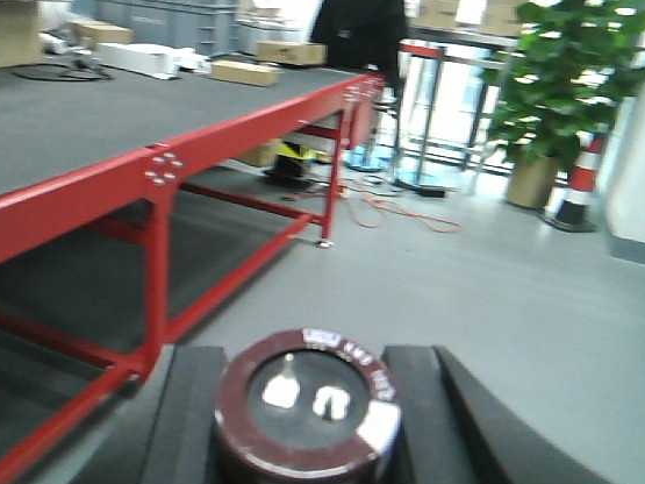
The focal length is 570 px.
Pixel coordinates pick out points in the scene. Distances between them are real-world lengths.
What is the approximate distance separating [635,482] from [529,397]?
372 millimetres

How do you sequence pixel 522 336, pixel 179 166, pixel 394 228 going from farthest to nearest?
pixel 394 228
pixel 522 336
pixel 179 166

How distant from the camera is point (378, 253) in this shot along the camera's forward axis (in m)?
2.84

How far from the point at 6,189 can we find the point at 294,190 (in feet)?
8.90

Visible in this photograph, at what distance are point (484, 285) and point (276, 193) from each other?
1.40 m

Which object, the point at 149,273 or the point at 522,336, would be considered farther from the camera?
the point at 522,336

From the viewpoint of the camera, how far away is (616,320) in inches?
95.83

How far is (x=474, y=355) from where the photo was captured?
6.860 ft

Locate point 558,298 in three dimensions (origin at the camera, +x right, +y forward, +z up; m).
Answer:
(1.019, 2.565, -0.244)

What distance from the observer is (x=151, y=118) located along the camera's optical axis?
1.25 m

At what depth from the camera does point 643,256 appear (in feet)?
10.03

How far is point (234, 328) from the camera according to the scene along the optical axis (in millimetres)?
2101

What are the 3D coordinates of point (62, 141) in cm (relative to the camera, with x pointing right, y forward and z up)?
(-46.7, 102.3, 18.0)

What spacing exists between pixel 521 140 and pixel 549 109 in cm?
24.6

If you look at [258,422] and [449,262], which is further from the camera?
[449,262]

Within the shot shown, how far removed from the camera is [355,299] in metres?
2.39

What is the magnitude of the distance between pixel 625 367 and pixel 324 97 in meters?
1.44

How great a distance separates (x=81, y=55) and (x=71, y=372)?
3.214ft

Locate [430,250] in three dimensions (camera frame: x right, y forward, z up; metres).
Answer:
(0.540, 2.925, -0.044)

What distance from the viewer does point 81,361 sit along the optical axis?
1774 mm

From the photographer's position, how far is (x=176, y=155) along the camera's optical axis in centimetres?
107.7

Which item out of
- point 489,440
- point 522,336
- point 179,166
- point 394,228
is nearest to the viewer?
point 489,440

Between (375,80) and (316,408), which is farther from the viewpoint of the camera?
(375,80)
